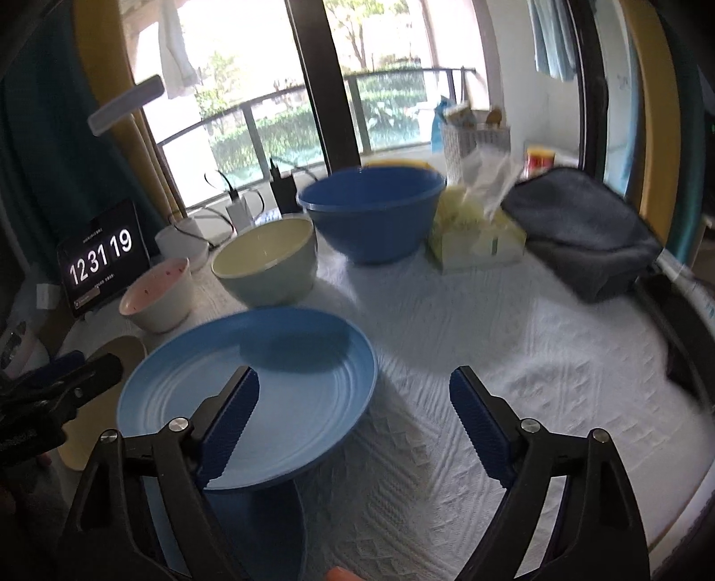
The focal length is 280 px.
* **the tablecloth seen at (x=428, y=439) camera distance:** 5.9 inches
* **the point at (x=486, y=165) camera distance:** 10.6 inches
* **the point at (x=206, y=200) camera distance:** 71.9 inches
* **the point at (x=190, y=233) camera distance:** 16.5 inches
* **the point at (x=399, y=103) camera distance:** 66.3 inches
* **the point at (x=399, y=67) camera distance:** 58.9 inches
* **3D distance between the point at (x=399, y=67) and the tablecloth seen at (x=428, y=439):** 87.0 inches
